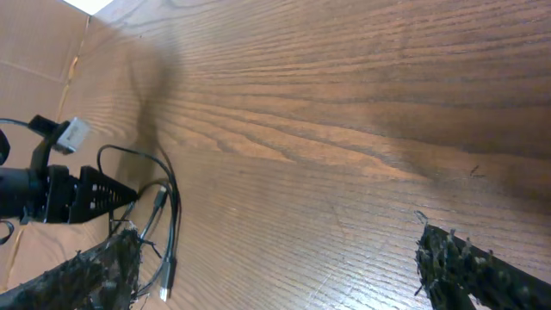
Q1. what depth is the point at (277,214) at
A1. Approx. 23.1 cm.

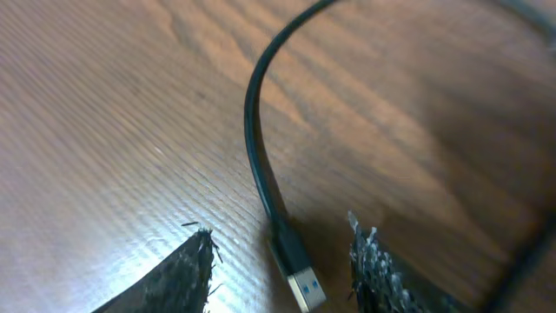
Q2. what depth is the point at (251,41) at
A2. Approx. 15.1 cm.

